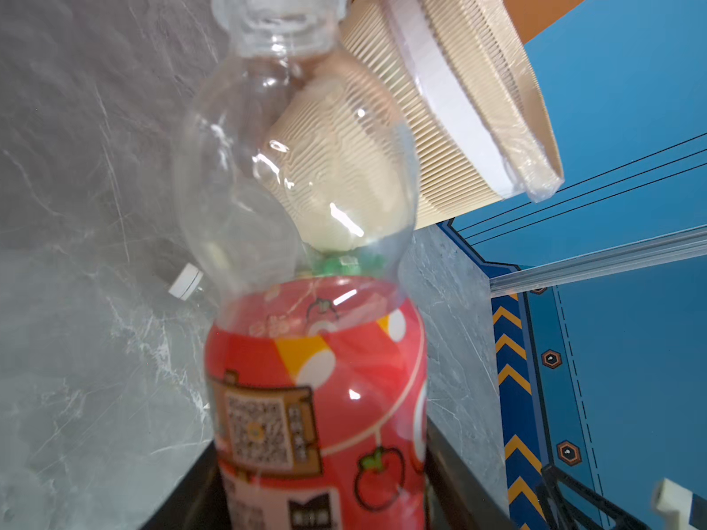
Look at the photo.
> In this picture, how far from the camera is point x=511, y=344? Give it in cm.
Somewhere near 89.1 cm.
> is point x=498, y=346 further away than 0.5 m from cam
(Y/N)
Y
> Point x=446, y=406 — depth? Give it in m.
0.604 m or so.
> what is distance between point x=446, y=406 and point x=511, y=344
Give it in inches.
They're about 15.5 in apart.
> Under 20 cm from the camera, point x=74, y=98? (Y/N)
N
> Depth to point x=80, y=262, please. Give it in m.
It's roughly 0.251 m from the lens.
